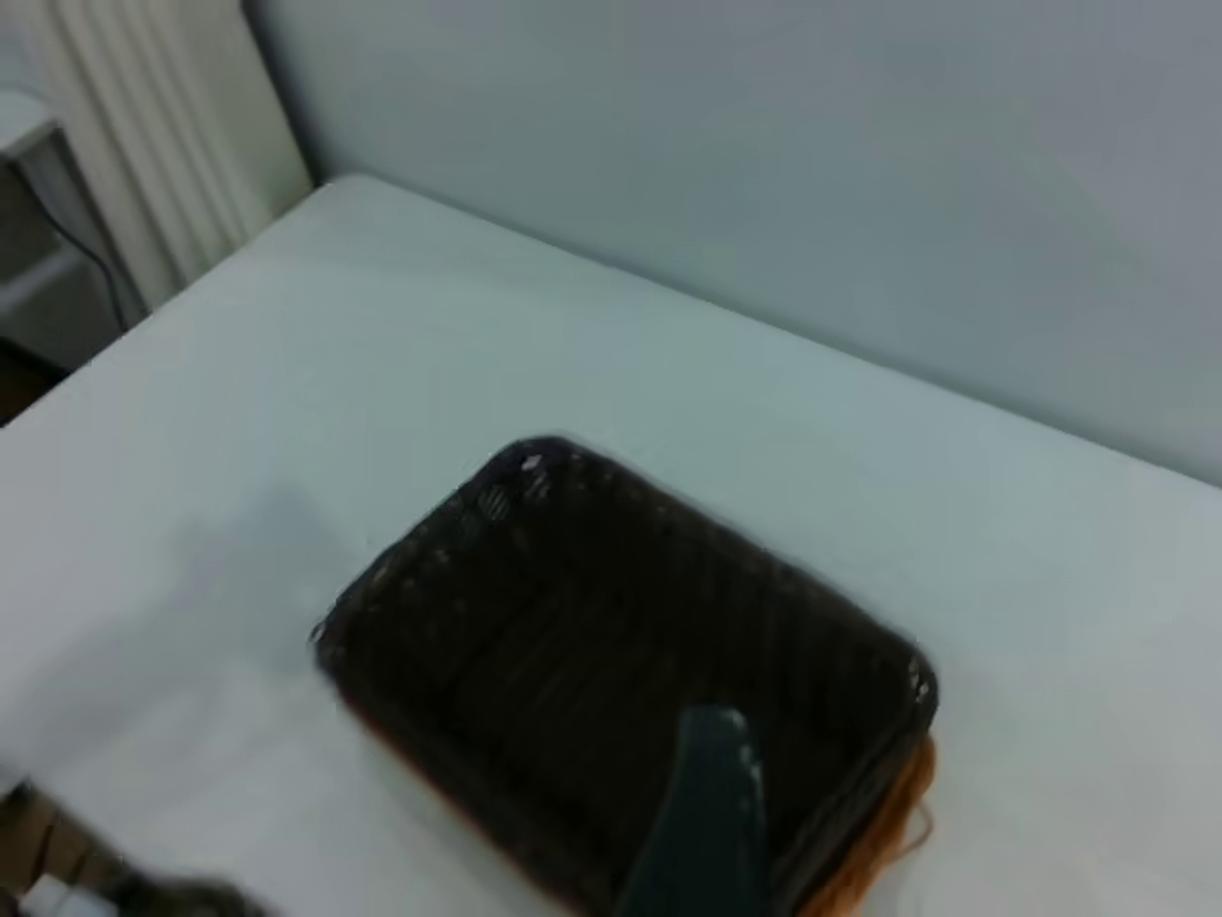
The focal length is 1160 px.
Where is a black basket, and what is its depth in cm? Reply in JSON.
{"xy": [575, 652], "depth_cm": 73.1}
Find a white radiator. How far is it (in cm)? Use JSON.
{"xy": [155, 134], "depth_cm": 103.3}
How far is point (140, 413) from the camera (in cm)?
95.3
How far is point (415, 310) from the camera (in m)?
1.001
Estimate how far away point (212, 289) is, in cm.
105.1
